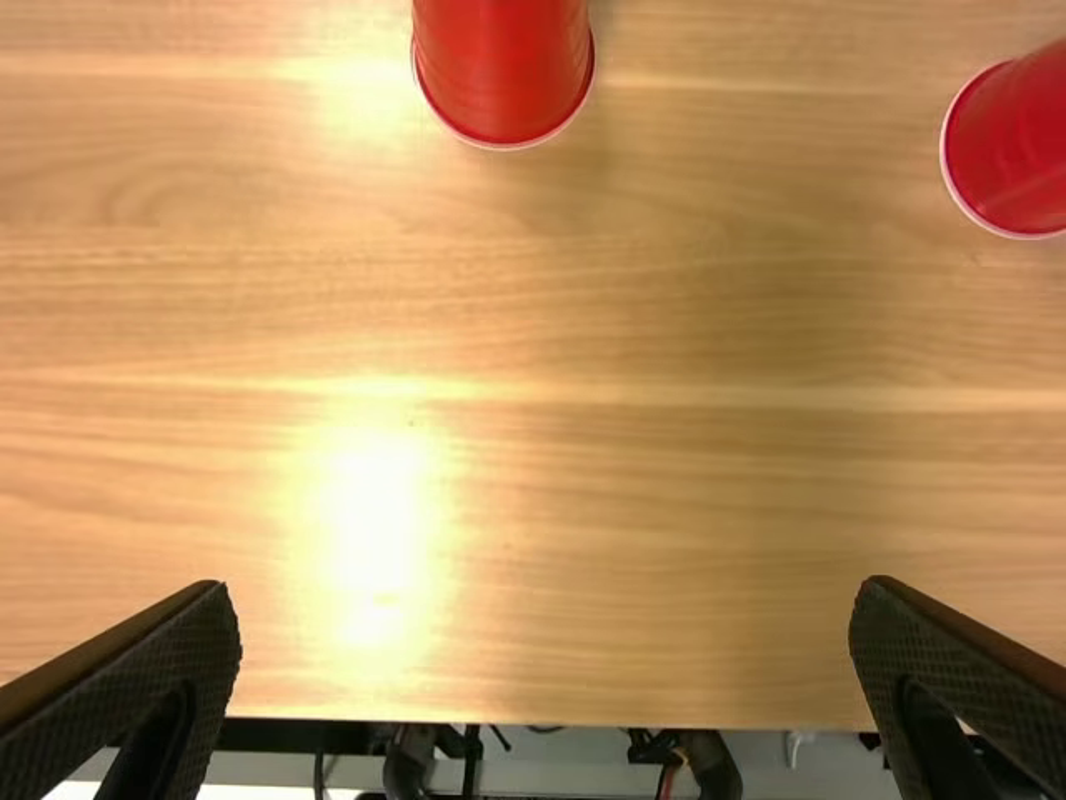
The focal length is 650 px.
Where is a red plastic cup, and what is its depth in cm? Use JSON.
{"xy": [1005, 124], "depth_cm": 30.7}
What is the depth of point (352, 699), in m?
0.345
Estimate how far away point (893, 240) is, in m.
0.344
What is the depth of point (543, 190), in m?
0.339
